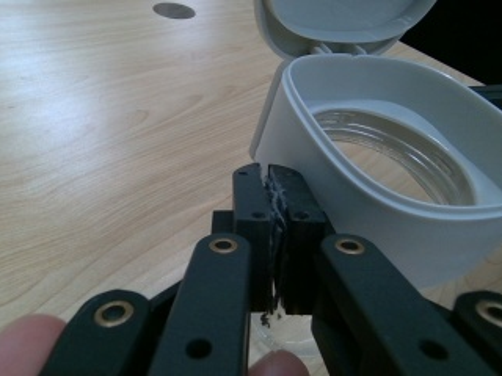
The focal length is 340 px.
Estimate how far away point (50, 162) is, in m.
0.20
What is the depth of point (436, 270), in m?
0.09
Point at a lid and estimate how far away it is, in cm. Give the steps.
Pixel: (344, 27)
Endpoints: (259, 29), (408, 29)
Size in the image = 408 - 259 = 149 px
True size: about 5.8 cm
Depth = focal length * true size / size in the image = 340 * 5.8 / 149 = 13.2 cm
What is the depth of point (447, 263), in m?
0.09
